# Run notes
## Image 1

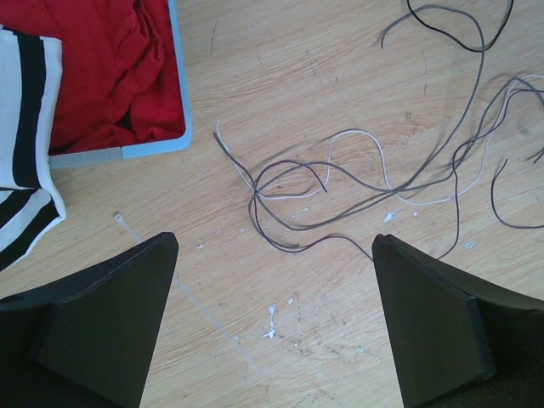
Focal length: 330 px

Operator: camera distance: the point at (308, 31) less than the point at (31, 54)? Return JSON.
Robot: {"answer": false}
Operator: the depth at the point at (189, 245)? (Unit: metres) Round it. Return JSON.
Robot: {"answer_m": 0.39}
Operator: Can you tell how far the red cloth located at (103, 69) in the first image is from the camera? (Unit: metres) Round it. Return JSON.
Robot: {"answer_m": 0.34}
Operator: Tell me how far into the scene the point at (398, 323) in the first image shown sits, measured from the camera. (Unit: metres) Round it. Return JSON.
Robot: {"answer_m": 0.12}
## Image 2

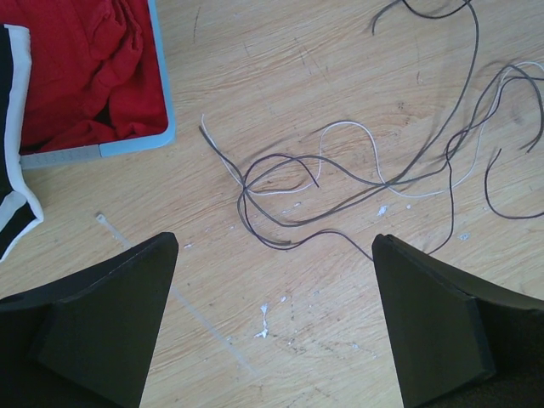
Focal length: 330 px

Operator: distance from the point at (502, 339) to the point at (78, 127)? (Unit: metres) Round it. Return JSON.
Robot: {"answer_m": 0.36}
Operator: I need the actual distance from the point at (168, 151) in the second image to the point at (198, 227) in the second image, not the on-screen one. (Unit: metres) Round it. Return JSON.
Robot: {"answer_m": 0.09}
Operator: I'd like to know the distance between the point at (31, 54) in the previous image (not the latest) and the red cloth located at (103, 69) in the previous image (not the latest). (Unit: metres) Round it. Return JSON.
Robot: {"answer_m": 0.06}
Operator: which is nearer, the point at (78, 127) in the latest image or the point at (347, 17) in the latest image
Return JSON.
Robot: {"answer": "point at (78, 127) in the latest image"}
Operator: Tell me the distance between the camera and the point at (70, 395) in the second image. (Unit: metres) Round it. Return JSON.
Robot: {"answer_m": 0.08}
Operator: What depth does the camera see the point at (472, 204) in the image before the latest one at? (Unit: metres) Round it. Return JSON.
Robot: {"answer_m": 0.43}
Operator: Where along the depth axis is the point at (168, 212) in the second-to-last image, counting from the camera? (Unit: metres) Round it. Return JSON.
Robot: {"answer_m": 0.39}
